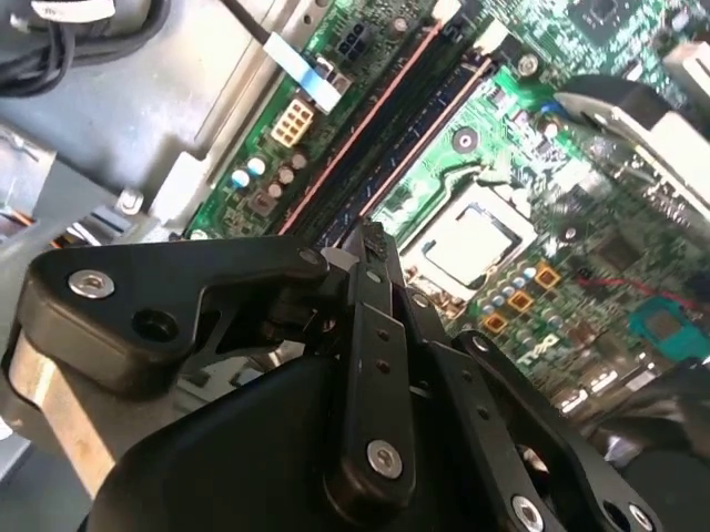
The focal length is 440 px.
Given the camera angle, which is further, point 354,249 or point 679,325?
point 679,325

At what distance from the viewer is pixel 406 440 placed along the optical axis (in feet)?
0.225

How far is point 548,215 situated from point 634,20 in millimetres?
87

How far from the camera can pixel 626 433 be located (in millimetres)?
203

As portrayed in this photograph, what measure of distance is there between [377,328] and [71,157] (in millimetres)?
209

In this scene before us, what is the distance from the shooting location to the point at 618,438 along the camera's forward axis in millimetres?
204

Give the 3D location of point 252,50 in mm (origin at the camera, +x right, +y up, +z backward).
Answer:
(-46, 97, -198)

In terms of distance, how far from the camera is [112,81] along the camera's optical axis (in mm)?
205

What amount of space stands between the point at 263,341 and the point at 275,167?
0.114 m

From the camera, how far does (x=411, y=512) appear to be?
0.209 ft

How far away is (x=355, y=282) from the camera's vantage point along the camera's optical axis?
11.4 centimetres

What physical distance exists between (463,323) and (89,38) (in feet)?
0.745

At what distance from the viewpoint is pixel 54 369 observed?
0.219ft

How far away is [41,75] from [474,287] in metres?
0.220

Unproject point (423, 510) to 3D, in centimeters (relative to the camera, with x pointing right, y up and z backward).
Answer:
(1.0, -3.7, -6.5)

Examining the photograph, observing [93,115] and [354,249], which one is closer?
[354,249]

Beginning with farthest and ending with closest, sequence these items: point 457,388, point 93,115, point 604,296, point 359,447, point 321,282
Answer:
point 604,296
point 93,115
point 321,282
point 457,388
point 359,447

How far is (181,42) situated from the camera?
0.647 ft

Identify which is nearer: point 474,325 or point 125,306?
point 125,306

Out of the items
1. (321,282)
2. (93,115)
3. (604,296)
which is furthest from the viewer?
(604,296)

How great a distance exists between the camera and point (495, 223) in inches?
8.50

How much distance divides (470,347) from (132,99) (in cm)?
19.5

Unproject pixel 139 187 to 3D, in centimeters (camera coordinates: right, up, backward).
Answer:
(-11.3, 4.1, -22.9)
